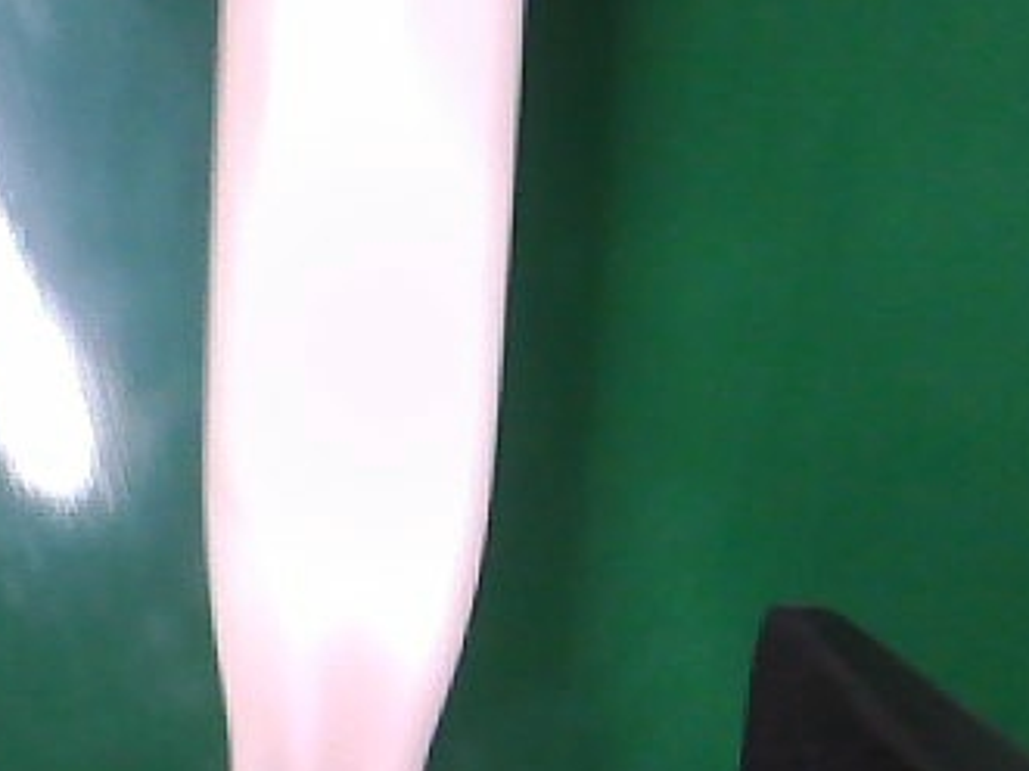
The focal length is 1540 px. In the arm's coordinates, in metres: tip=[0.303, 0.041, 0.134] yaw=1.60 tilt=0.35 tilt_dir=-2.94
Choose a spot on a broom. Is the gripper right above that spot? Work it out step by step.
Broom: at (355, 362)
Going straight down, the gripper lands at: (381, 564)
Gap right in the picture ≈ -0.004 m
Gap up in the picture ≈ 0.025 m
Picture right, in the arm's axes = (cos(yaw), sin(yaw)) = (cos(1.60), sin(1.60)) = (-0.029, 1.000)
Picture up, in the arm's axes = (-sin(yaw), cos(yaw)) = (-1.000, -0.029)
Move = gap right × picture right + gap up × picture up = -0.004 × (-0.029, 1.000) + 0.025 × (-1.000, -0.029) = (-0.025, -0.005) m
New position = tip + move = (0.303, 0.041) + (-0.025, -0.005) = (0.278, 0.036) m
Length of the move = √((-0.025)² + (-0.005)²) = 0.025 m
Lined up (within 0.02 m)? 0.025 ≥ 0.02, so no
